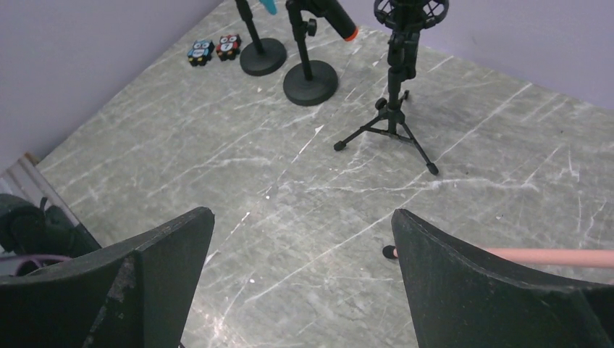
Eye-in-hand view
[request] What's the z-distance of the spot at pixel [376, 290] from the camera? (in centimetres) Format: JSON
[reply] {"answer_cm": 45.4}
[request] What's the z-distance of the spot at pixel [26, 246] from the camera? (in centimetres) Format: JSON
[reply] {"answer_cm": 49.2}
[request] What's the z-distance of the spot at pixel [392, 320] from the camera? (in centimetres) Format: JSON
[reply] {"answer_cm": 43.3}
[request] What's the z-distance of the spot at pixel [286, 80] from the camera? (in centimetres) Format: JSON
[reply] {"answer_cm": 66.2}
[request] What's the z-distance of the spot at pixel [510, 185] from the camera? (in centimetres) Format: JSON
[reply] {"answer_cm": 48.8}
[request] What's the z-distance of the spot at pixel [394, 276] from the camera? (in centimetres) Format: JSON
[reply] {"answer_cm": 45.9}
